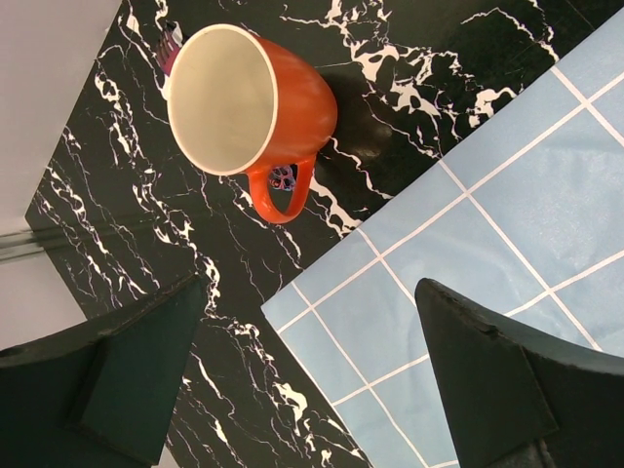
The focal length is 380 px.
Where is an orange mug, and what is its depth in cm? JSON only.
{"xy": [252, 111], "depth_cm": 29.1}
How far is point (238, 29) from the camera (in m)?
0.20
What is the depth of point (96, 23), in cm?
37.8
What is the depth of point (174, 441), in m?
0.48
